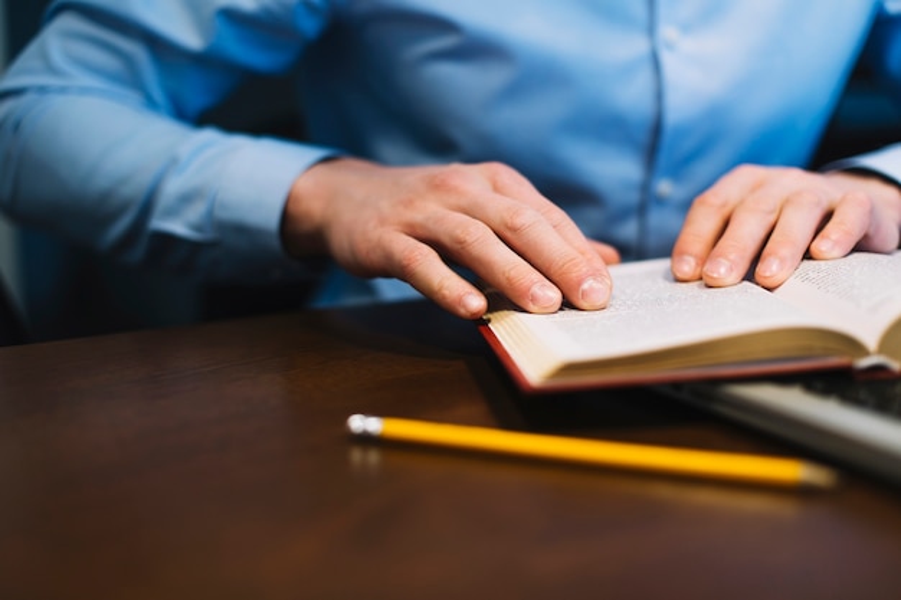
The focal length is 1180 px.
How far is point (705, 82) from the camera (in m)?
0.706
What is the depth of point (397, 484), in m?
0.404
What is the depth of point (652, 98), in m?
0.704
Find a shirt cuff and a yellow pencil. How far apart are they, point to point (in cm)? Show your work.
Shirt cuff: at (261, 206), depth ≈ 65.3 cm
Yellow pencil: at (598, 453), depth ≈ 40.9 cm
Offset in the image plane ≈ 18.8 cm
Depth offset = 65.3 − 40.9 = 24.4 cm
Distance = √(offset in the image plane² + depth offset²) = √(18.8² + 24.4²) = 30.8 cm
